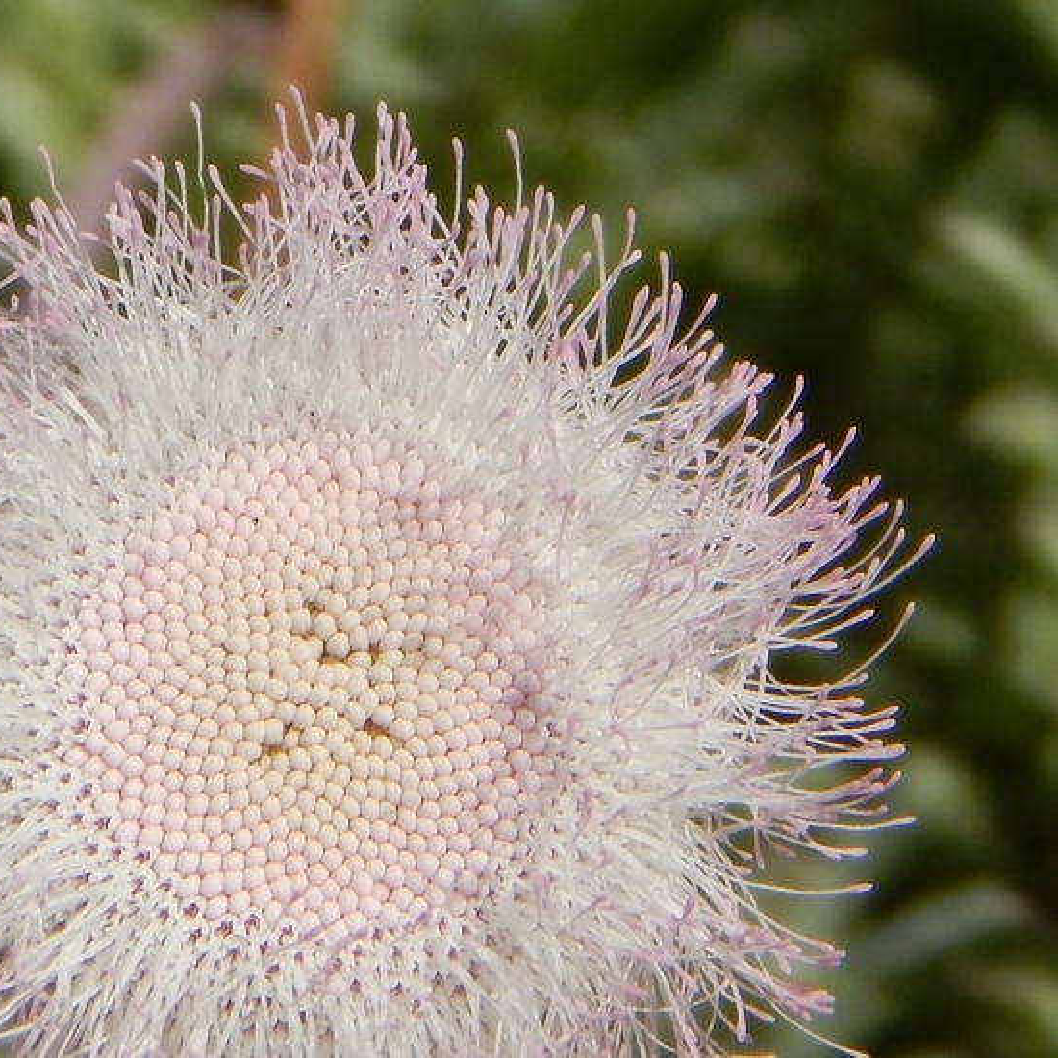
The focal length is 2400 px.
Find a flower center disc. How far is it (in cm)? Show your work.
Position in the image: (316, 691)
Opposite edges: (293, 441), (343, 933)
Size in the image = √((343 − 293)² + (933 − 441)²) = 495 px
True size ≈ 1.7 cm
Distance from the camera = focal length × true size ÷ size in the image = 2400 × 1.7 ÷ 495 = 8.2 cm
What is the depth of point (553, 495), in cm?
8.6
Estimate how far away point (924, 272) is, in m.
0.126
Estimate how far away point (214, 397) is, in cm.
8.7
